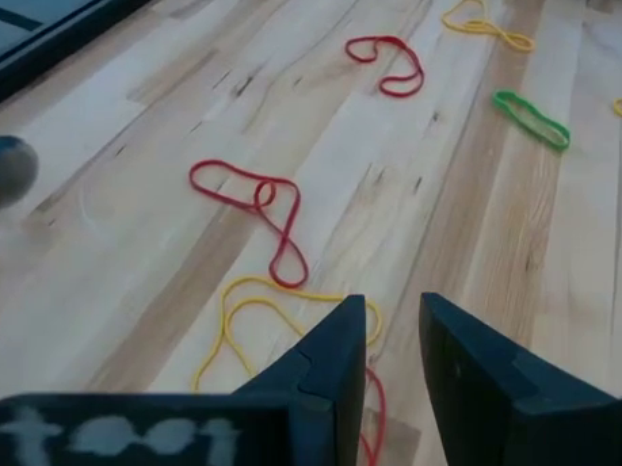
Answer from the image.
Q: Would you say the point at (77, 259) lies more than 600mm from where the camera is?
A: nope
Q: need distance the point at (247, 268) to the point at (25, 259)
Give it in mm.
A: 126
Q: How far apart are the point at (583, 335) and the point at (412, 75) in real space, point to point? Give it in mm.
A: 252
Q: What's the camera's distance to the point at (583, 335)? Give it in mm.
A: 234
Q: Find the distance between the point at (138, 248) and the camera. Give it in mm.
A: 271
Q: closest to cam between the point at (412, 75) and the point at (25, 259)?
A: point at (25, 259)
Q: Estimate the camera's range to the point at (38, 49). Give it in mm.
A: 365
